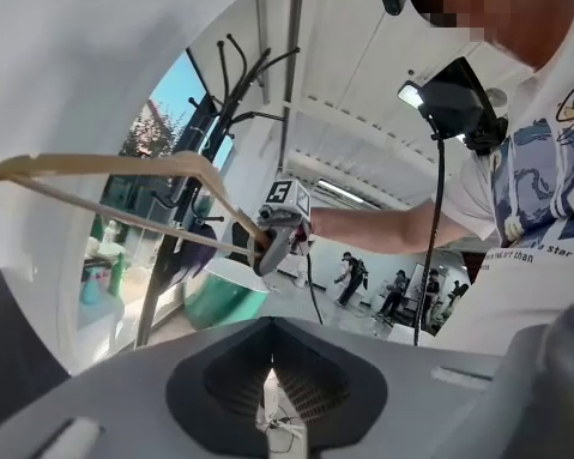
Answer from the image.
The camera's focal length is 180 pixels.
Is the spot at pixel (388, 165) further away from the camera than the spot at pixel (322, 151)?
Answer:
no
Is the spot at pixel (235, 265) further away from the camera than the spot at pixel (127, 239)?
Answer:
yes
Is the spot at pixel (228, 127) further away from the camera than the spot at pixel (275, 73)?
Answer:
no
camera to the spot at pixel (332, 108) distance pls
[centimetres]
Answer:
219 cm
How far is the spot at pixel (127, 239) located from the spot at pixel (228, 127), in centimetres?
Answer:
125 cm
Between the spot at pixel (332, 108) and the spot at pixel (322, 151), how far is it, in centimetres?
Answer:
125 cm
